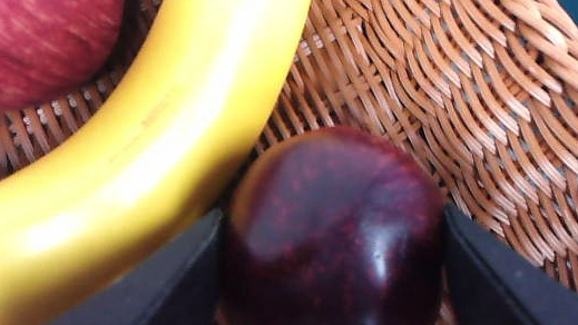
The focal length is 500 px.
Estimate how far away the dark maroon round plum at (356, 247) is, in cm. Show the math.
True span ≈ 4.7 cm
Edges: (221, 243), (443, 250)
Span in pixels = sqrt((443 - 221)^2 + (250 - 243)^2) = 222 px
Distance from the camera = focal length * true span / span in pixels = 500 * 4.7 / 222 = 10.6 cm
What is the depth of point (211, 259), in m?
0.106
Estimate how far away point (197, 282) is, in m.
0.100
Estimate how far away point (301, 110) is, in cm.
18.1
